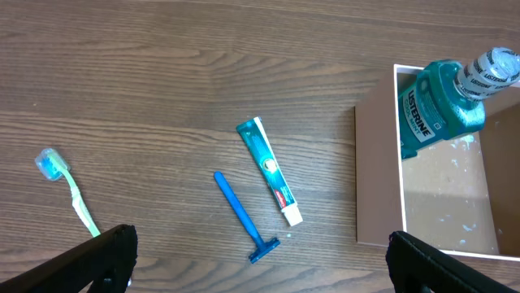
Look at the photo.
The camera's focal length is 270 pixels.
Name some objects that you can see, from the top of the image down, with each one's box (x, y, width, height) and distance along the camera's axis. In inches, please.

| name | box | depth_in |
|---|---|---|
| teal mouthwash bottle | [398, 47, 122, 112] | 9.2 |
| brown box | [355, 64, 165, 197] | 13.5 |
| toothpaste tube | [236, 117, 67, 109] | 13.4 |
| green toothbrush | [35, 148, 65, 89] | 12.0 |
| blue razor | [214, 172, 66, 92] | 11.8 |

